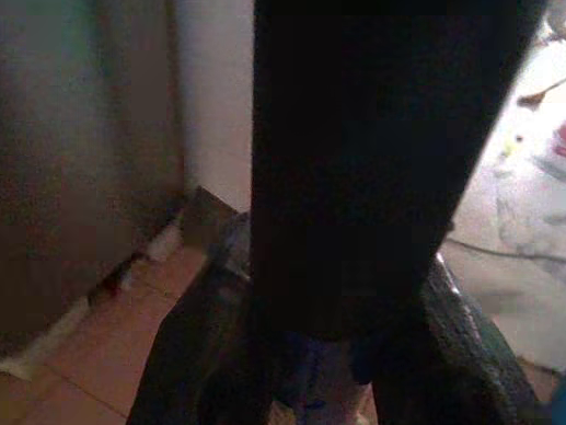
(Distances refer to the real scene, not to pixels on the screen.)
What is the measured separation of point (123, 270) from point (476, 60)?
112.3 centimetres

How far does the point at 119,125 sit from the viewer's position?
0.896 m

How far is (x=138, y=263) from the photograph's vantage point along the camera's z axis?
1132mm

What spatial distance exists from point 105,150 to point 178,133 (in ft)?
0.839

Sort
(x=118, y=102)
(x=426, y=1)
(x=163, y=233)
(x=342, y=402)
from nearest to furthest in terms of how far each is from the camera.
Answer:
(x=426, y=1) → (x=342, y=402) → (x=118, y=102) → (x=163, y=233)

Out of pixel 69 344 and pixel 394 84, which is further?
pixel 69 344

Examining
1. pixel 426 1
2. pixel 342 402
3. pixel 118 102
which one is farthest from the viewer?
pixel 118 102

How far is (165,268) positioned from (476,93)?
1137 mm

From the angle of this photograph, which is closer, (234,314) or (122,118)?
(234,314)

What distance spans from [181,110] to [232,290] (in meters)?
1.080

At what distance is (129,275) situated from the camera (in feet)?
3.625

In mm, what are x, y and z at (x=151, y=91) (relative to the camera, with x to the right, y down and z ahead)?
(-283, -261, 952)

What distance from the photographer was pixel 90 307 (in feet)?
3.346

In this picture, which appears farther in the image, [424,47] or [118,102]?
[118,102]

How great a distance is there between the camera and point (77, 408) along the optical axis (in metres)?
0.860

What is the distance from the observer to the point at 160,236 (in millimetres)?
1156

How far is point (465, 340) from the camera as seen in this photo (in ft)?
0.209

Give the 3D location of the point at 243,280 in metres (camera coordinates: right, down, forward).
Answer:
(-0.006, 0.011, 0.069)

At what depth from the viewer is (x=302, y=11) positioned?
61 millimetres

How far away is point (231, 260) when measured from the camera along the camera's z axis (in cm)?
7.1

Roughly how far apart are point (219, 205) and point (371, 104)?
1196 mm

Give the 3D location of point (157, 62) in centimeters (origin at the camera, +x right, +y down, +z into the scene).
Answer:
(-26.8, -31.9, 94.0)
